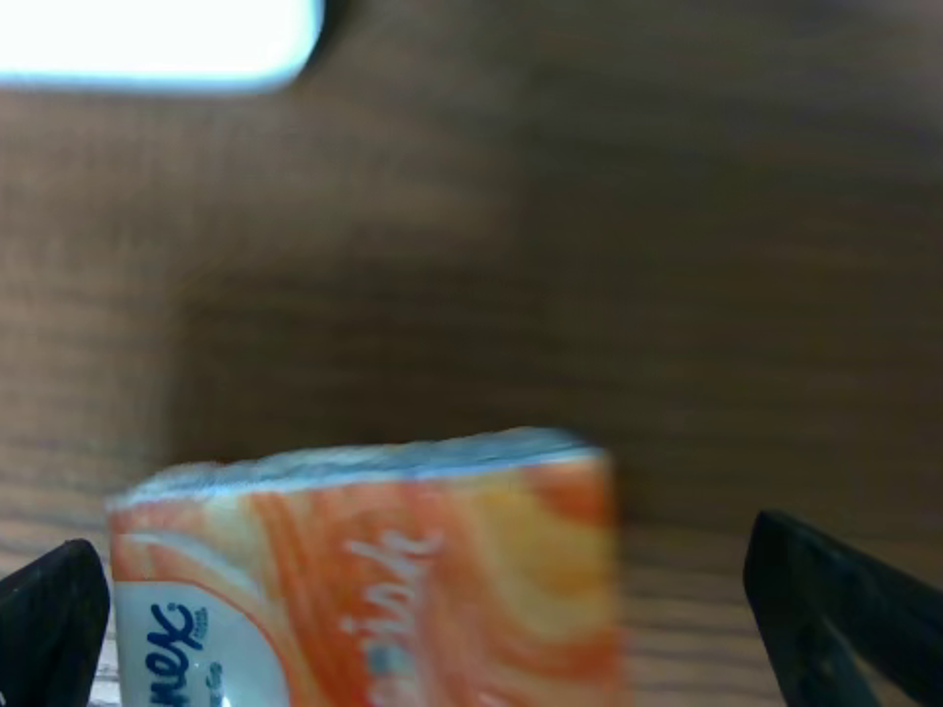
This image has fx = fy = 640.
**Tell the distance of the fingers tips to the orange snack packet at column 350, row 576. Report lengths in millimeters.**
About 12 mm straight-line.

